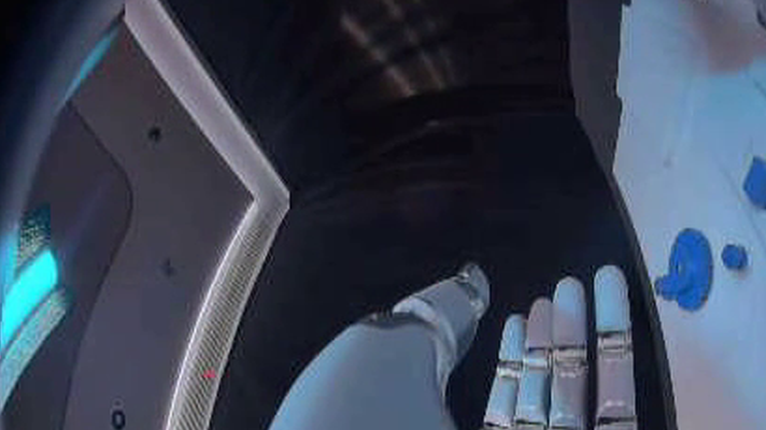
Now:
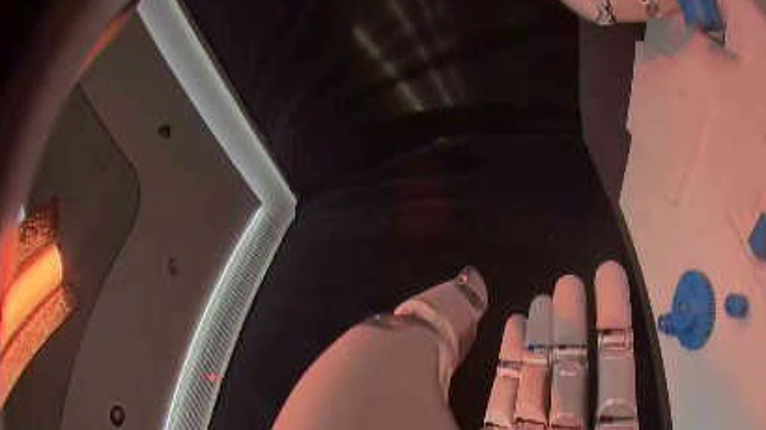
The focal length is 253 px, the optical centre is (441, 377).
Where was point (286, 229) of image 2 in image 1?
[281, 222]
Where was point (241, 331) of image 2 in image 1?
[239, 328]
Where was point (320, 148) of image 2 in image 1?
[312, 140]
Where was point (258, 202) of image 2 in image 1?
[251, 198]
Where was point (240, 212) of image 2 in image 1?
[233, 208]
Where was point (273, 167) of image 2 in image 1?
[266, 162]
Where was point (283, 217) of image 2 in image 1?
[277, 211]
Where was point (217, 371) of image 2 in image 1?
[217, 367]
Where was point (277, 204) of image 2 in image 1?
[270, 198]
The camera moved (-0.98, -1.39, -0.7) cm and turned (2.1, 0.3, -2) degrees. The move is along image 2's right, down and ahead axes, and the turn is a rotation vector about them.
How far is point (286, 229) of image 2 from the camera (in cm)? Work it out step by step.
Same point in image 1: (281, 222)
Lens distortion: too large to triangulate
Estimated depth ~ 138.6 cm
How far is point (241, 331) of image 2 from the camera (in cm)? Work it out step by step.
Same point in image 1: (239, 328)
Lens distortion: too large to triangulate
Estimated depth ~ 121.5 cm
